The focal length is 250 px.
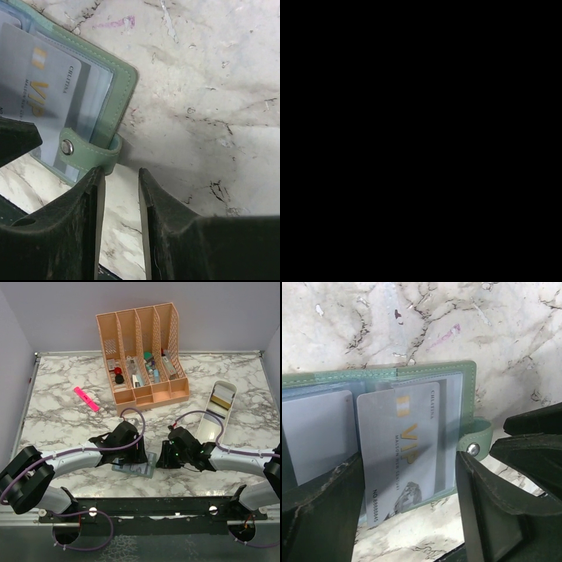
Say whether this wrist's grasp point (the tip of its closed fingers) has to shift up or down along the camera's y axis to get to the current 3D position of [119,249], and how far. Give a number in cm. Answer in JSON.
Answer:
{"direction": "down", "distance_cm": 6.6}

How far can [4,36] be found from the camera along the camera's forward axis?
157mm

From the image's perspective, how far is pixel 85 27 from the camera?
14.0cm

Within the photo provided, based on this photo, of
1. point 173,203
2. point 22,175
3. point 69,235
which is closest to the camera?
point 69,235

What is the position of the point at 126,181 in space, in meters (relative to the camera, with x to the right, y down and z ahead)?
(-0.009, 0.028, 0.167)

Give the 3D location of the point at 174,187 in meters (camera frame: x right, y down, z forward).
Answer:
(0.020, 0.029, 0.151)

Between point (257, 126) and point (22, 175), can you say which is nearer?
point (257, 126)

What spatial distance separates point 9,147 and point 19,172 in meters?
0.109

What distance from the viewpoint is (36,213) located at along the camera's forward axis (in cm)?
8.1

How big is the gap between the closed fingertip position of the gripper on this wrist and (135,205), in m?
0.035

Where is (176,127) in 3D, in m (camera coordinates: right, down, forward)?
(0.020, -0.006, 0.136)

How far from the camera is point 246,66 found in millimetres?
110

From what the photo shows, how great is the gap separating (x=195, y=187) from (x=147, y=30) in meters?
0.088

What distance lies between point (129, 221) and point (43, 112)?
9.6 cm

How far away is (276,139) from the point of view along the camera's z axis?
0.115 metres

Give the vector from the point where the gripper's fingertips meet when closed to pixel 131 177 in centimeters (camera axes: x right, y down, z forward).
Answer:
(0.6, 0.5, 1.5)

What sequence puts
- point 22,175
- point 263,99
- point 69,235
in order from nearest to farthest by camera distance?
point 69,235 → point 263,99 → point 22,175

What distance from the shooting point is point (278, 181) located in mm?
121

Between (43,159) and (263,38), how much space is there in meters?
0.155

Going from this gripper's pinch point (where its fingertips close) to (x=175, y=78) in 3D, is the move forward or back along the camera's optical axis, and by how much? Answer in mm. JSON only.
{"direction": "back", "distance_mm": 22}

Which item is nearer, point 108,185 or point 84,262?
point 84,262

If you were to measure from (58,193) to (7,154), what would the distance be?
8.7cm

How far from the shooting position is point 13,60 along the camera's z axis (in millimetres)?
158

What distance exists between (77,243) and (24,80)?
0.403ft

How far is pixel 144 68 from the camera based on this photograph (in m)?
0.132

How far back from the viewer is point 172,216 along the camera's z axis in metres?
0.077

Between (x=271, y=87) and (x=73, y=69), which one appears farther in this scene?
(x=73, y=69)
